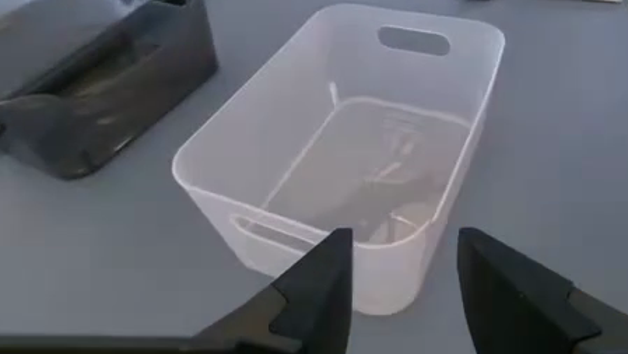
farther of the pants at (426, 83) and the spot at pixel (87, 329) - pants not visible
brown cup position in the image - not in frame
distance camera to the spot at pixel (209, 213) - 0.243 m
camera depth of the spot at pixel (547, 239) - 0.262 m
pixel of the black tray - (79, 65)
